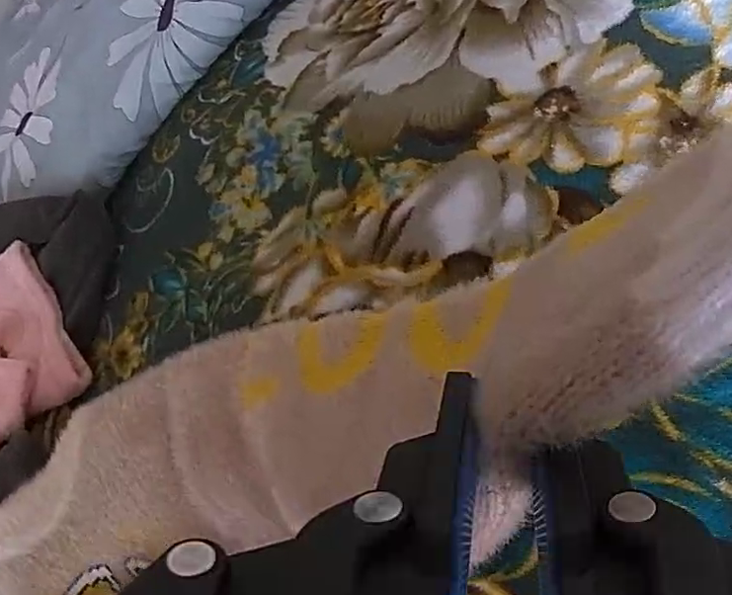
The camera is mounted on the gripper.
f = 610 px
Operator: Depth of pixel (371, 229) from the viewer? Tell me briefly.
Robot: Approximately 0.337 m.
Operator: Depth of pixel (10, 262) from the viewer? Tell me briefly.
Robot: Approximately 0.487 m.
Operator: Depth of pixel (252, 35) from the viewer? Tell me briefly.
Robot: Approximately 0.486 m.
Operator: Depth of pixel (351, 232) from the viewer? Tell me briefly.
Robot: Approximately 0.346 m.
Operator: Depth of pixel (403, 26) from the viewer? Tell me briefly.
Robot: Approximately 0.378 m.
Operator: Depth of pixel (422, 68) from the viewer? Tell me briefly.
Robot: Approximately 0.355 m.
